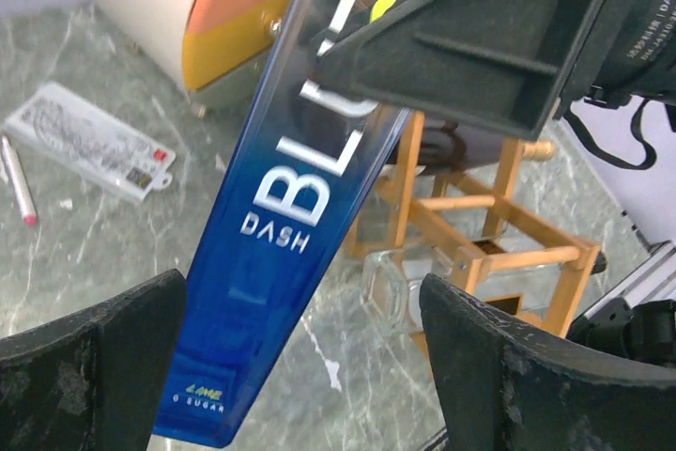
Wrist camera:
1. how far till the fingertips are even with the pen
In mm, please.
234 mm
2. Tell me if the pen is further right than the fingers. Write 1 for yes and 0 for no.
0
